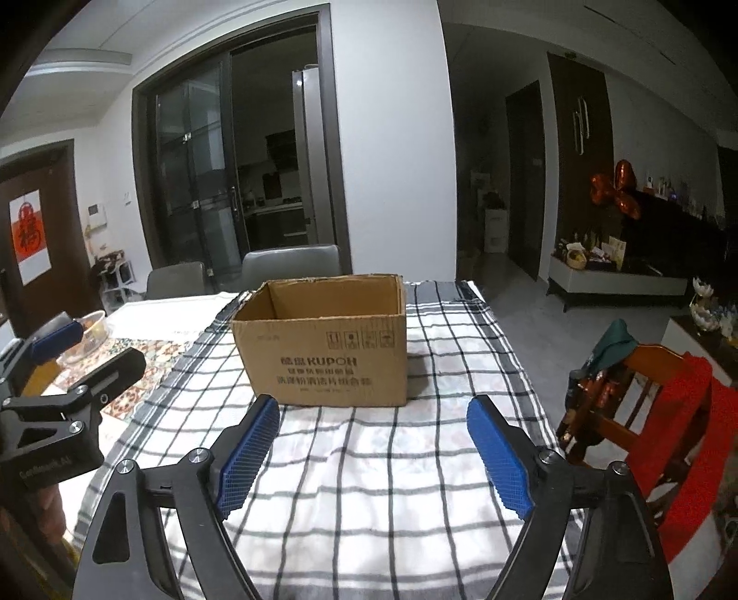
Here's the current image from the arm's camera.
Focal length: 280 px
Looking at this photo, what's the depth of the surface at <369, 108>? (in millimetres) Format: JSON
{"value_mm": 1172}

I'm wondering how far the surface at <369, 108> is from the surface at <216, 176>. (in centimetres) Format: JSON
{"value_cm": 105.0}

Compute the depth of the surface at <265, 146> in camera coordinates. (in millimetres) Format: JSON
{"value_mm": 3083}

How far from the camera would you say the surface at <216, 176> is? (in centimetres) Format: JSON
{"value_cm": 147.4}

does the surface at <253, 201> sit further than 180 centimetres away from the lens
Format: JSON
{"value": true}

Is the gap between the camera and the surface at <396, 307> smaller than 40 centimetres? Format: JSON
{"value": false}

